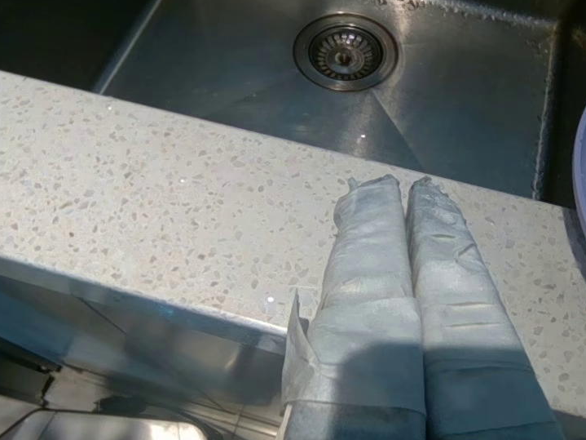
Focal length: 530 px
depth reading for the surface at 315,117: 56.9 centimetres
farther-by the surface at 103,78 vs the surface at 264,139: 32.7 centimetres
depth of the surface at 527,290: 22.5 centimetres
camera range to the surface at 269,210: 25.2 centimetres
the surface at 52,402 camera range: 105.8 centimetres
the surface at 103,78 / the surface at 264,139 distance: 39.4 centimetres
the surface at 381,113 distance from lens: 56.3 centimetres
